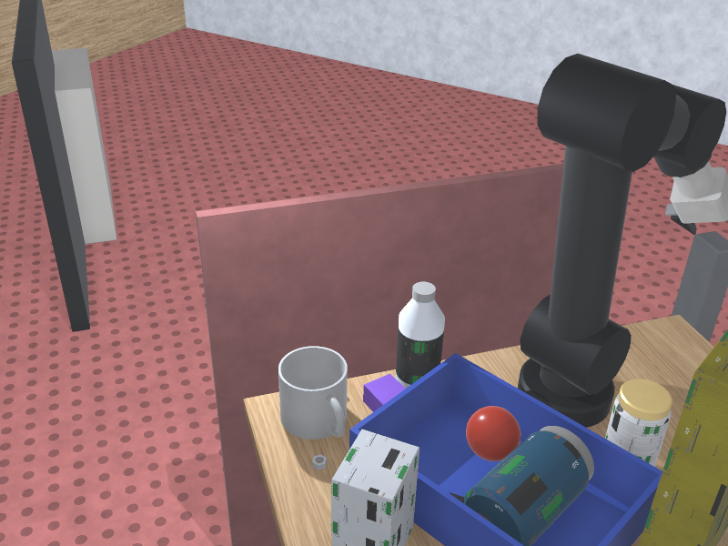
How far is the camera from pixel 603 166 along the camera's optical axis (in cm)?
85.0

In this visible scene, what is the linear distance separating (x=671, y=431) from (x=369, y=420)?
411 mm

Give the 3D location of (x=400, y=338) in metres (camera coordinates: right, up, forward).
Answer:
(0.049, -0.087, 1.076)

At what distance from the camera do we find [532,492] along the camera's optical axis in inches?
33.83

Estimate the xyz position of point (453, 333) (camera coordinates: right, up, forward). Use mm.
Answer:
(173, -117, 1555)

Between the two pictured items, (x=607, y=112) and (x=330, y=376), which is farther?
(x=330, y=376)

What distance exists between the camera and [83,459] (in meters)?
1.997

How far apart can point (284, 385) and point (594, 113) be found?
487 millimetres

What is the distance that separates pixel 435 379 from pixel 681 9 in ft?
9.981

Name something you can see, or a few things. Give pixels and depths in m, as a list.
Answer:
- bottle [419, 335]: 1.052 m
- jar [641, 419]: 0.912 m

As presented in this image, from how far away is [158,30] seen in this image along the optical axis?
15.633ft

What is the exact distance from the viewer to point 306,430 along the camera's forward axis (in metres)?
1.025

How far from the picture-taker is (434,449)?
1.018m

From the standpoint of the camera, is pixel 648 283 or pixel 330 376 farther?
pixel 648 283

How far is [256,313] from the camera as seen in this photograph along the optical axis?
1386 mm

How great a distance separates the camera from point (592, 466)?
36.52 inches

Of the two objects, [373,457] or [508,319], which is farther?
[508,319]

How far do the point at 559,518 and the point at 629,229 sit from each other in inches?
88.53
